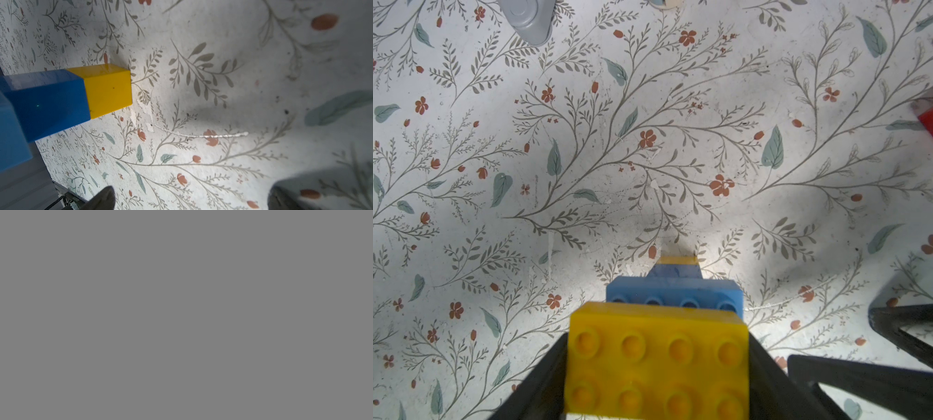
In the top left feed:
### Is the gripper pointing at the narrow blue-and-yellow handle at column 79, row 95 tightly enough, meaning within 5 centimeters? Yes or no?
No

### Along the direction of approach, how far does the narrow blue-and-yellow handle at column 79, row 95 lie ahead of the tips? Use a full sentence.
The remaining forward travel before the fingers are even with the narrow blue-and-yellow handle at column 79, row 95 is 4.0 centimeters.

